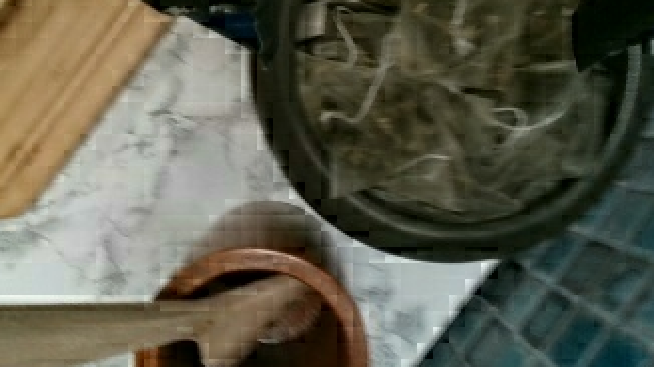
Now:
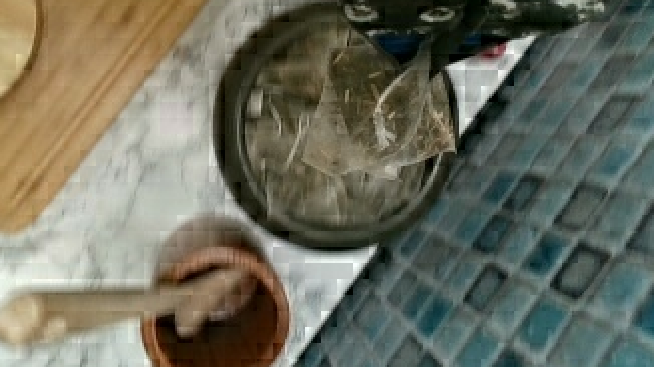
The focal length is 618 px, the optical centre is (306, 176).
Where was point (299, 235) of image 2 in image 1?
[386, 232]
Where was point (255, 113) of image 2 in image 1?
[313, 31]
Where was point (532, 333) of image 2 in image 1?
out of view
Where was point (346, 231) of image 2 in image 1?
[463, 226]
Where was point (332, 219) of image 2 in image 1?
[439, 202]
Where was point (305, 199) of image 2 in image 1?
[395, 170]
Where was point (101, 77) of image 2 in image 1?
[116, 8]
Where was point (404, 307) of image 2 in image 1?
[551, 350]
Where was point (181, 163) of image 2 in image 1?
[225, 132]
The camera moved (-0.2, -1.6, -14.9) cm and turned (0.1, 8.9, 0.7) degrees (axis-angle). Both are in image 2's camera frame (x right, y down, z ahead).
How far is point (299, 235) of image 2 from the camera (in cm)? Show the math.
In image 1: (386, 232)
Lens distortion: small
Corrected for the turn = (386, 232) rotated by (-0.1, -8.9, -0.7) degrees = (290, 232)
Disparity in x = 290 - 299 = -9 px, too small to triangulate
Estimated depth ≈ 38.9 cm
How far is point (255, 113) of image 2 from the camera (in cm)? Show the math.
In image 1: (313, 31)
Lens distortion: small
Corrected for the turn = (313, 31) rotated by (-0.1, -8.9, -0.7) degrees = (215, 31)
Disparity in y = 31 - 113 = -82 px
Pixels from centre = 31 - 176 = -145 px
Depth = (focal length * move down - pixels from centre * move ahead) / disparity = (618 * (-1.6) - (-145) * (-14.9)) / (-82) = (-988.8 - 2160.5) / (-82) = -3149.3 / (-82) = 38.4 cm
